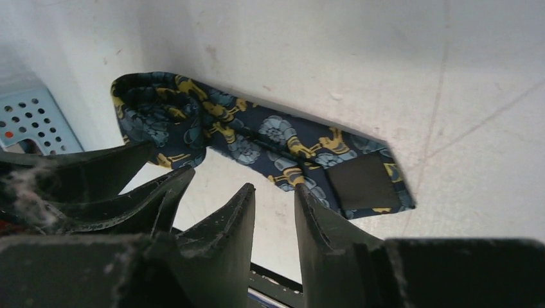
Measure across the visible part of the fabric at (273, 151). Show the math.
True size ~ 24.9 cm
Endpoints: (114, 103), (408, 193)
Size in pixels = sqrt((408 - 114)**2 + (193 - 103)**2) = 307 px
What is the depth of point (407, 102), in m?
0.176
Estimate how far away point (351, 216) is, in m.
0.239
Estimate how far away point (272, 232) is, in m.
0.314
